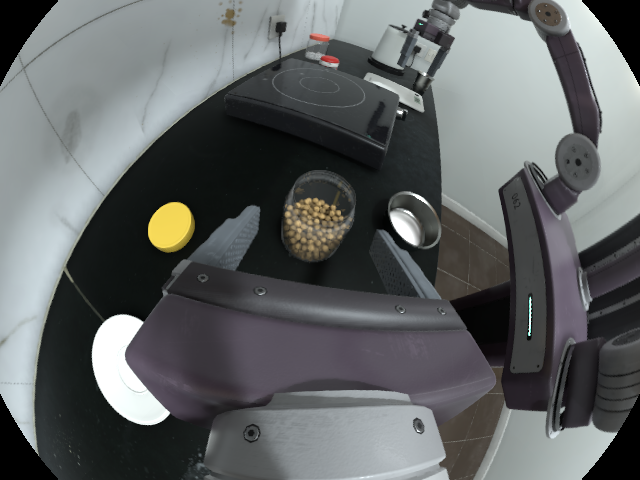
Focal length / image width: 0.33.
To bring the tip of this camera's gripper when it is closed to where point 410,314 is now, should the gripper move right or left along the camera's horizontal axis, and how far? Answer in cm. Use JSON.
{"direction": "right", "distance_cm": 3.6}

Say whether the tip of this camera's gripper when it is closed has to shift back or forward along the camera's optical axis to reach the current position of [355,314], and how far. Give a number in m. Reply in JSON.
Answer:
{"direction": "back", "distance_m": 0.119}

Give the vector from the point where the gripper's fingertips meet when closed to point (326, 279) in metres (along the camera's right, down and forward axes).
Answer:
(0.011, 0.060, 0.093)

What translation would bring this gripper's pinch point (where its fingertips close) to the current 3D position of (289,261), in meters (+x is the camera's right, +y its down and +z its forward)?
(-0.038, 0.037, 0.094)

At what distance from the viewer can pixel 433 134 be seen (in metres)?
0.513

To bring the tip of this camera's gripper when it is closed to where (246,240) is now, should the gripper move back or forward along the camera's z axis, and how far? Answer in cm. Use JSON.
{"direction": "back", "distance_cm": 4.1}

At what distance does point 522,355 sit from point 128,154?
0.705m

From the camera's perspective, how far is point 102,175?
228 millimetres

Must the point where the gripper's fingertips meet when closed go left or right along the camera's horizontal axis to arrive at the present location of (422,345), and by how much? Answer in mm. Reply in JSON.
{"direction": "right", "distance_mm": 35}

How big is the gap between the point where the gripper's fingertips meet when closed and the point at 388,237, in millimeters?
61

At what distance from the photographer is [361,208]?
338 millimetres

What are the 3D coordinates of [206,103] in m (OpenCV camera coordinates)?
(-0.276, -0.332, 0.395)

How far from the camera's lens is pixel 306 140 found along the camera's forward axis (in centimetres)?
38.4

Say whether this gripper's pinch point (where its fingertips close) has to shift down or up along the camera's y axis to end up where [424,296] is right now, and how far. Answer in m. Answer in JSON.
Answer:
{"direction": "down", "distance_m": 0.039}

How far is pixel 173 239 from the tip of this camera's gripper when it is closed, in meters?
0.203

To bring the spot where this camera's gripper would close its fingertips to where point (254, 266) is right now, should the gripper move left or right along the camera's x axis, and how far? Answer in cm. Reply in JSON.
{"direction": "left", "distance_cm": 8.2}

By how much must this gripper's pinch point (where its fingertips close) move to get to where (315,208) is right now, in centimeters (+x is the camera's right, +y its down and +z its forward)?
(-0.3, -3.2, 8.4)

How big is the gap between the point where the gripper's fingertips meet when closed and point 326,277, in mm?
111

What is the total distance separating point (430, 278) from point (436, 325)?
280 mm

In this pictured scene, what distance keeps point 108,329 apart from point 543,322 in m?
0.556
